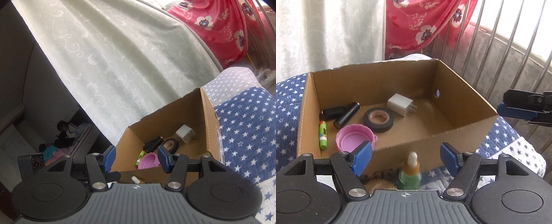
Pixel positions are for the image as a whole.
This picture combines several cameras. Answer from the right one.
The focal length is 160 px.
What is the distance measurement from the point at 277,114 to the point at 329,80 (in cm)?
17.2

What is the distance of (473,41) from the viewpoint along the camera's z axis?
1119 mm

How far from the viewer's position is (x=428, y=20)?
117.8 centimetres

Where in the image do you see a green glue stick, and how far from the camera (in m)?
[322,135], 0.277 m

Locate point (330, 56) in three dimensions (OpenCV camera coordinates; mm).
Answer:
(-487, -324, 849)

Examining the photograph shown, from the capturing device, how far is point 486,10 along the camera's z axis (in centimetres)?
92.4

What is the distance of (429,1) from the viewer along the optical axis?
1.085 m

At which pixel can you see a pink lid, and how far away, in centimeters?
(353, 139), 29.4 centimeters

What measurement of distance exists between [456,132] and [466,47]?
1176 mm

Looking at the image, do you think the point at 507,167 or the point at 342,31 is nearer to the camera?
the point at 507,167

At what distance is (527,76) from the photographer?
85.0cm

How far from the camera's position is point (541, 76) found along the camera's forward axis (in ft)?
2.497

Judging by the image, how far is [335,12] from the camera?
720 mm

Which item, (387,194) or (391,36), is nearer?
(387,194)

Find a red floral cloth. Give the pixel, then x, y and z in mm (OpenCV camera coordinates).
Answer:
[423, 5], at (86, -840, 1116)

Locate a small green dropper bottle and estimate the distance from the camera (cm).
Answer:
(410, 172), 19.2 cm

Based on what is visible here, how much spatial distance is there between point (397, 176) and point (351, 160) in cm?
12.6

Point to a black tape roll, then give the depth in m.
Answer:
(378, 120), 0.345 m

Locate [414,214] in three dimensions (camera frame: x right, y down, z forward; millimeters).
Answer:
(1, 37, 52)

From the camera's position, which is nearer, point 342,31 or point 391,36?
point 342,31

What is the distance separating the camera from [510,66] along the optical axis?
3.072 ft

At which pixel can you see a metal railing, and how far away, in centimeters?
(512,37), 83.8 centimeters

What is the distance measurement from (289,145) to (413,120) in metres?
0.263
